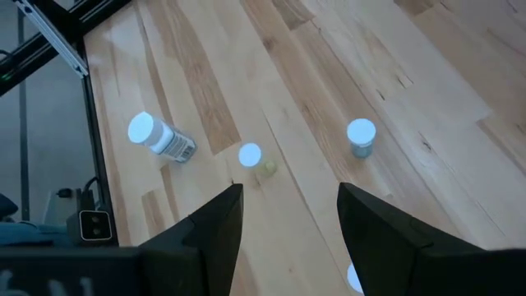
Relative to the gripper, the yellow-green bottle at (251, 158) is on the left.
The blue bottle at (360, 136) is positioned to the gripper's right.
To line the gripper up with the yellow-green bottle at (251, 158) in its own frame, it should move 1.1 inches left and 2.1 inches down.
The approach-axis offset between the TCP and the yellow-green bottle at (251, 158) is 6.7 inches.
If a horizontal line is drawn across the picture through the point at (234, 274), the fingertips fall above it.
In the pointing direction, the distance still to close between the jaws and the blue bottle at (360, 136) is 5.8 inches.
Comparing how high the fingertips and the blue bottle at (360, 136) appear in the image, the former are lower.
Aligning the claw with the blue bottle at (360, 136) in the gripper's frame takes 3.1 inches right and 0.9 inches down.
